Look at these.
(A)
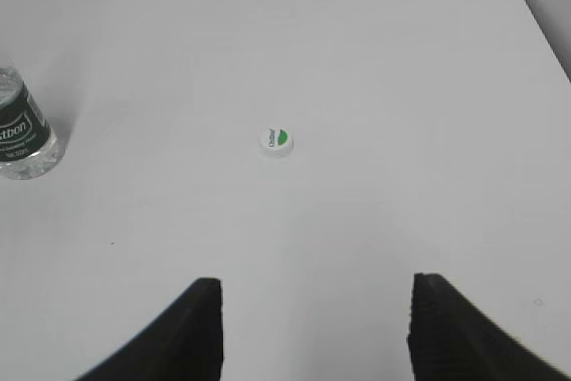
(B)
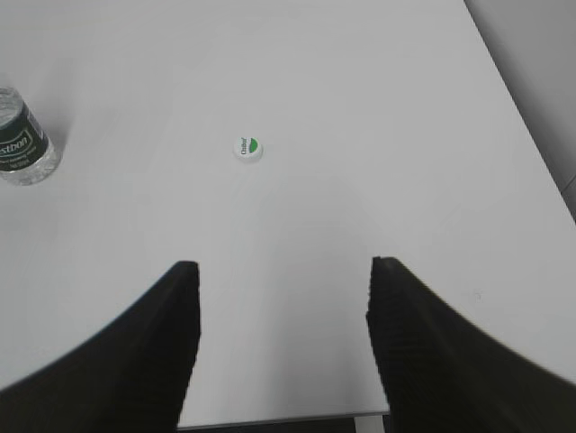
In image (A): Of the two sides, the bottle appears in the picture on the left.
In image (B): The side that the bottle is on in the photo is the left.
